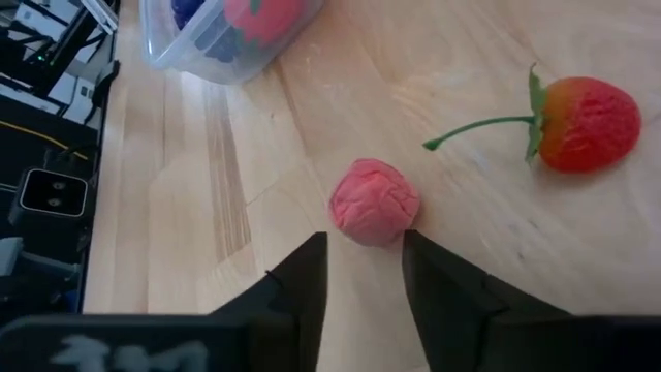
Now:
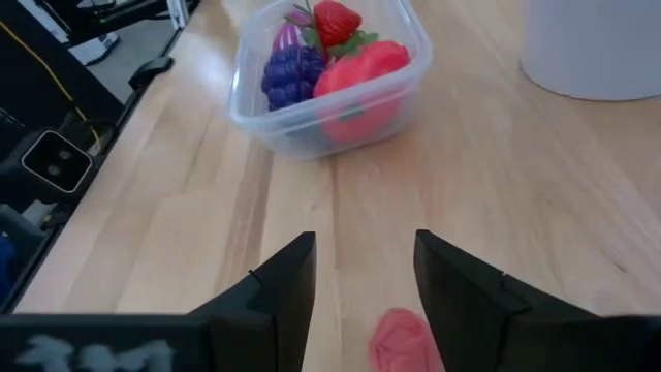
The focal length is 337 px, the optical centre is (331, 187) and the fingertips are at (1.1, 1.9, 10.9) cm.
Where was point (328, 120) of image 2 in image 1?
[241, 16]
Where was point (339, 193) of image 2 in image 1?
[290, 90]
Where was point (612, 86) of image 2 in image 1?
out of view
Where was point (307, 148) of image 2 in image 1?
[247, 65]
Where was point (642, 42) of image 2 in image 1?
out of view
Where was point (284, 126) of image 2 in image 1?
[201, 42]
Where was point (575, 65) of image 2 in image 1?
out of view
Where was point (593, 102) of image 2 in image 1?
out of view
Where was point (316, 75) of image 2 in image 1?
out of view
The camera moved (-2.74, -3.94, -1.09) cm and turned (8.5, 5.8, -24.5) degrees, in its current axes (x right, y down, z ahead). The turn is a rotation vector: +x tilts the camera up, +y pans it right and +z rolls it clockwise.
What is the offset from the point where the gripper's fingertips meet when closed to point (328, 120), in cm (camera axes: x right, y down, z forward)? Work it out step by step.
Match in image 1: (241, 16)
Lens distortion: small
With the camera's turn undone = (241, 16) rotated by (-8.5, -5.8, 24.5) degrees = (278, 44)
Disparity in y = 44 - 120 = -76 px
Pixels from centre = 44 - 187 = -143 px
Depth = (focal length · move down - pixels from centre · move ahead) / disparity = (337 · (-3.94) - (-143) · (-1.09)) / (-76) = (-1327.78 - 155.87) / (-76) = -1483.65 / (-76) = 19.5 cm
Right of the camera = (x - centre x) · depth / focal length = (328 - 331) · 19.5 / 337 = -0.2 cm
Down from the camera = (y - centre y) · depth / focal length = (120 - 187) · 19.5 / 337 = -3.9 cm
Offset = (right, down, depth) - fingertips = (-0.2, -3.9, 19.5) - (1.1, 1.9, 10.9) = (-1.3, -5.8, 8.6) cm
Between the fingers? no
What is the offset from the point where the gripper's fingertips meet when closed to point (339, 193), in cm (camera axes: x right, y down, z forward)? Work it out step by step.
Match in image 1: (290, 90)
Lens distortion: small
With the camera's turn undone = (290, 90) rotated by (-8.5, -5.8, 24.5) degrees = (291, 125)
Disparity in y = 125 - 193 = -68 px
Pixels from centre = 125 - 187 = -62 px
Depth = (focal length · move down - pixels from centre · move ahead) / disparity = (337 · (-3.94) - (-62) · (-1.09)) / (-68) = (-1327.78 - 67.58) / (-68) = -1395.36 / (-68) = 20.5 cm
Right of the camera = (x - centre x) · depth / focal length = (339 - 331) · 20.5 / 337 = 0.5 cm
Down from the camera = (y - centre y) · depth / focal length = (193 - 187) · 20.5 / 337 = 0.4 cm
Offset = (right, down, depth) - fingertips = (0.5, 0.4, 20.5) - (1.1, 1.9, 10.9) = (-0.6, -1.5, 9.6) cm
Between the fingers? no
